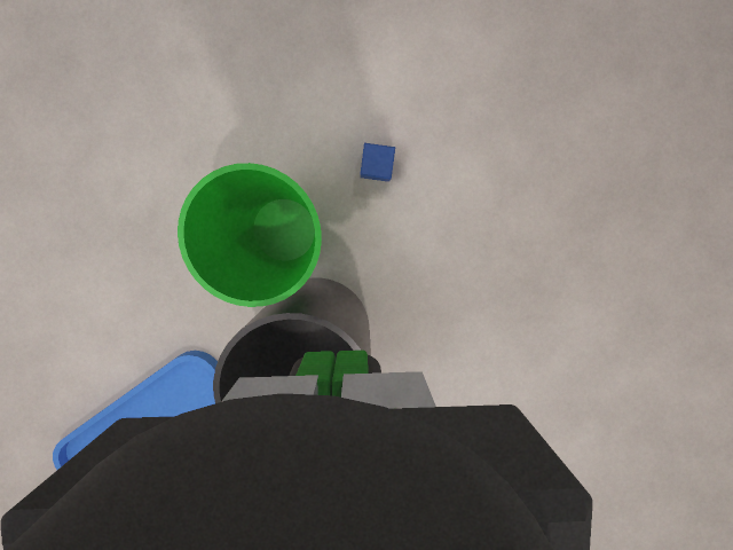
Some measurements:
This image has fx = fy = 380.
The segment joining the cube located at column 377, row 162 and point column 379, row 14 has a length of ten centimetres.
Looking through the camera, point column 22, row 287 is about twenty-eight centimetres away.
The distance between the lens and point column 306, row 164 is twenty-six centimetres.
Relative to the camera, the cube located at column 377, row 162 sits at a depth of twenty-five centimetres.
